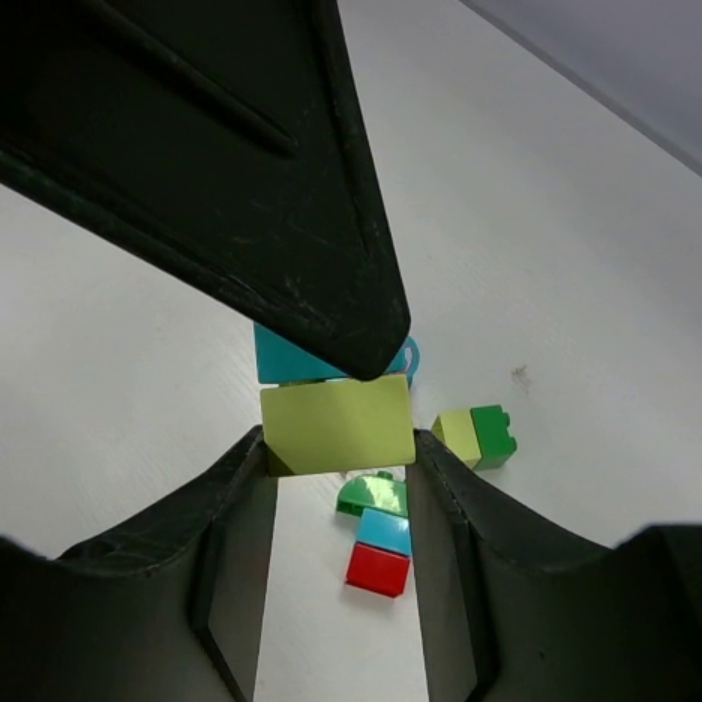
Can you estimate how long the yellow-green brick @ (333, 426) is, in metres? ~0.031 m
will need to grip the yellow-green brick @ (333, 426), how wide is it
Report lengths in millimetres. ~18 mm
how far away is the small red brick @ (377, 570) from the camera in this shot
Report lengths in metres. ~0.314 m
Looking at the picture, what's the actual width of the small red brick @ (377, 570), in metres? ~0.030 m
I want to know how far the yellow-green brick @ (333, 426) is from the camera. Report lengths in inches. ~4.9 in
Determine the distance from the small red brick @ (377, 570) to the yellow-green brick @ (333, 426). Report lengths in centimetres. ~21.6 cm
